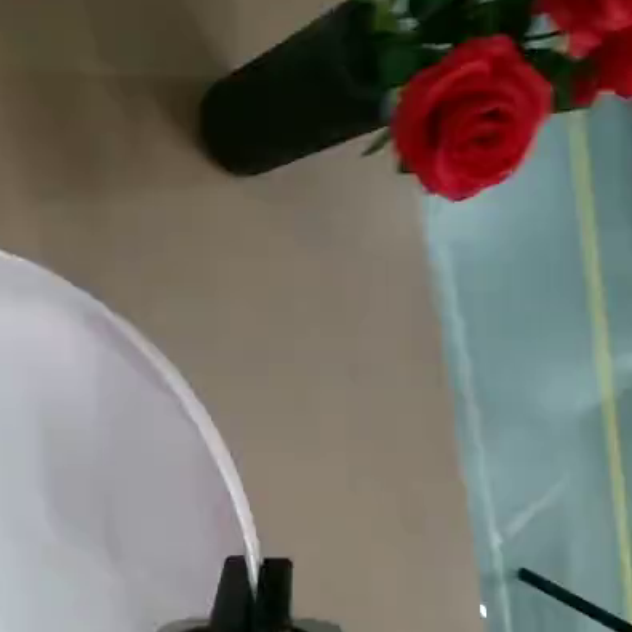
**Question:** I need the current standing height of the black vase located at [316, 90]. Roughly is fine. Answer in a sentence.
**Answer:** I'd say 0.19 m.

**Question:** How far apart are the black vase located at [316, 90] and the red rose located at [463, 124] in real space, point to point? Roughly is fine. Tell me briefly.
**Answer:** About 0.16 m.

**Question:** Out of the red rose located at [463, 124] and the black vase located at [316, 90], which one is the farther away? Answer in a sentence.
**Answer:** It would be the black vase.

